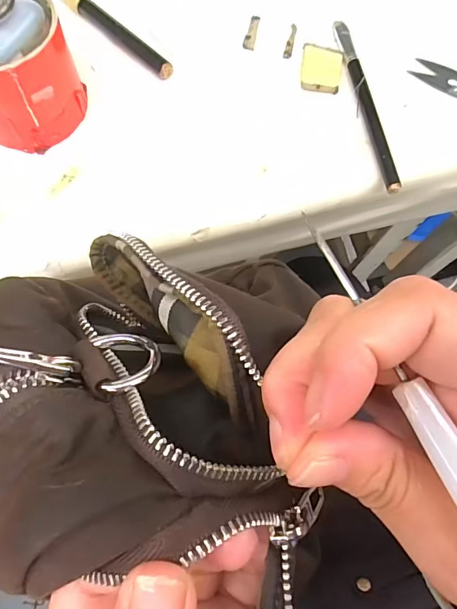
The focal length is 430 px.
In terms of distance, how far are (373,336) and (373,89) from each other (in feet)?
0.959

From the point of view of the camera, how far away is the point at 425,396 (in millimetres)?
109

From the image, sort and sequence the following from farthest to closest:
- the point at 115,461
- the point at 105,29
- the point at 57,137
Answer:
the point at 105,29, the point at 57,137, the point at 115,461

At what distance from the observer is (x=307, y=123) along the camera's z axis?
33.0 cm

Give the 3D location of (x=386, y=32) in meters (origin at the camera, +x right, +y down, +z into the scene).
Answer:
(0.127, -0.219, 0.345)

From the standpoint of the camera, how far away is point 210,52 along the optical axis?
338 millimetres

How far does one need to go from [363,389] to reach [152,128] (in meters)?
0.287

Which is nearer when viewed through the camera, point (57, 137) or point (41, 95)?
point (41, 95)

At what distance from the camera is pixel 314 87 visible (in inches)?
12.75

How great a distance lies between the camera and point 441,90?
0.325 metres

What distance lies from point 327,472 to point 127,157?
279 mm

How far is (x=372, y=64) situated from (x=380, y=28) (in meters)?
0.038

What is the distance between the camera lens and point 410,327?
0.100 m

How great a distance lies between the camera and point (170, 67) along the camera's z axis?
0.330 meters

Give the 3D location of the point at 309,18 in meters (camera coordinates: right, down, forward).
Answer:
(0.064, -0.227, 0.340)

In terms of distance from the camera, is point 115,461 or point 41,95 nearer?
point 115,461

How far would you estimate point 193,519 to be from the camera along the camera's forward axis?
0.367 feet

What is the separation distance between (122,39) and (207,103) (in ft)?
0.287

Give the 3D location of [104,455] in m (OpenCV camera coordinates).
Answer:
(-0.032, 0.040, 0.113)

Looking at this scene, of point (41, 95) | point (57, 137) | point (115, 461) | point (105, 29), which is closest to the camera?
point (115, 461)

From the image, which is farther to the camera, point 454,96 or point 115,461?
point 454,96

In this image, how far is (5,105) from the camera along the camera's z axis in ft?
0.921

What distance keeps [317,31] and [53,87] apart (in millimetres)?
205
